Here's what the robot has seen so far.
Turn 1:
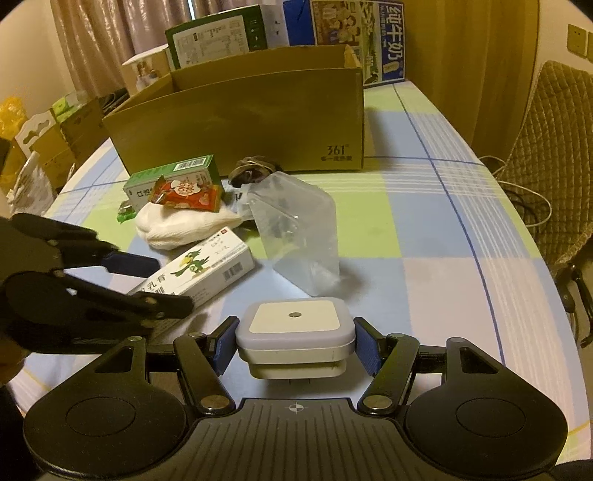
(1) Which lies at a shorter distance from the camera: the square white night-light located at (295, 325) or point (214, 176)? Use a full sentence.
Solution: Comparing how far the square white night-light located at (295, 325) and point (214, 176) are from the camera, the nearer is the square white night-light located at (295, 325).
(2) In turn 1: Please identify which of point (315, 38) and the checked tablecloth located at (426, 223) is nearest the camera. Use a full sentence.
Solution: Comparing point (315, 38) with the checked tablecloth located at (426, 223), the nearer to the camera is the checked tablecloth located at (426, 223).
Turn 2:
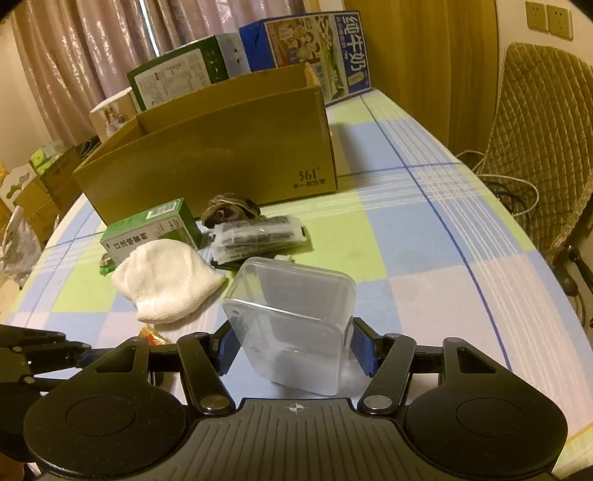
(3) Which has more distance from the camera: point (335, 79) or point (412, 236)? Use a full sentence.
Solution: Between point (412, 236) and point (335, 79), the object deeper in the scene is point (335, 79).
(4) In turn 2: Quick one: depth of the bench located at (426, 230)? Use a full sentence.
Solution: Looking through the camera, the bench located at (426, 230) is about 0.252 metres away.
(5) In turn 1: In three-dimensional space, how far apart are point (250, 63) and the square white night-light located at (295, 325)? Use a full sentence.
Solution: The 3D distance between point (250, 63) and the square white night-light located at (295, 325) comes to 0.461 metres.
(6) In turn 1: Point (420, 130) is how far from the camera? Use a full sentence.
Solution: The camera is separated from point (420, 130) by 0.388 metres.
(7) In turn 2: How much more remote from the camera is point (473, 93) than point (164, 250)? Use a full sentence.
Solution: The distance from the camera to point (473, 93) exceeds that to point (164, 250) by 0.393 metres.
